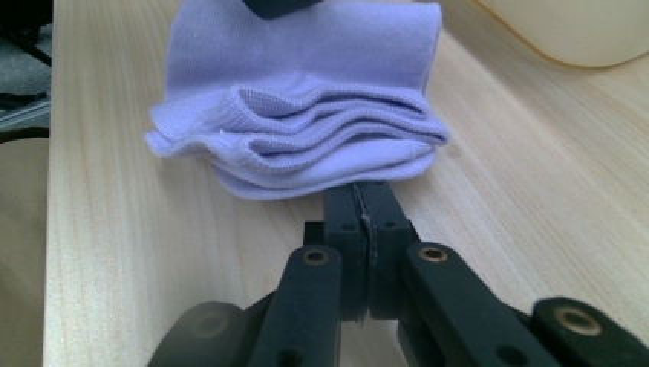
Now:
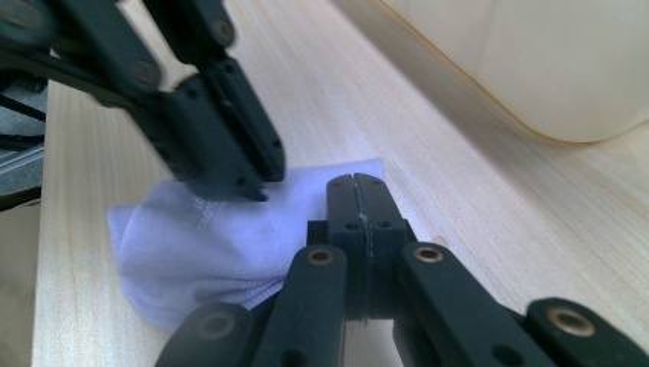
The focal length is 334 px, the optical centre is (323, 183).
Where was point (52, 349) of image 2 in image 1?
[68, 235]
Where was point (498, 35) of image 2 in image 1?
out of view
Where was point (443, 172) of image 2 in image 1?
[456, 90]
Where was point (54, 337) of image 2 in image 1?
[69, 225]
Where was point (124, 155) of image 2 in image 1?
[136, 69]
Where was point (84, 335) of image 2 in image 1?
[100, 224]
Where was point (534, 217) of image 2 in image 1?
[544, 131]
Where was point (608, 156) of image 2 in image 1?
[618, 81]
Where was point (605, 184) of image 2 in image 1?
[613, 105]
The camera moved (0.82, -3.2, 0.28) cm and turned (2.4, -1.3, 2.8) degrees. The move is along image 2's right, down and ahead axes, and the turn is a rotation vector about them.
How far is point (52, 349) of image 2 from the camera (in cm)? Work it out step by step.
Same point in image 1: (68, 235)
Lens distortion: small
Without the rotation = (68, 235) rotated by (-2.4, 1.3, -2.8) degrees = (81, 261)
Shift in y = 261 - 349 = -88 px
Pixels from centre = 261 - 183 = 78 px
Depth = (focal length * move down - pixels from centre * move ahead) / shift = (334 * (-3.2) - 78 * 0.28) / (-88) = (-1068.8 - 21.84) / (-88) = -1090.64 / (-88) = 12.4 cm
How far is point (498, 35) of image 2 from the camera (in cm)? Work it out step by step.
Same point in image 1: out of view, so can't triangulate
Estimated depth: about 13.4 cm
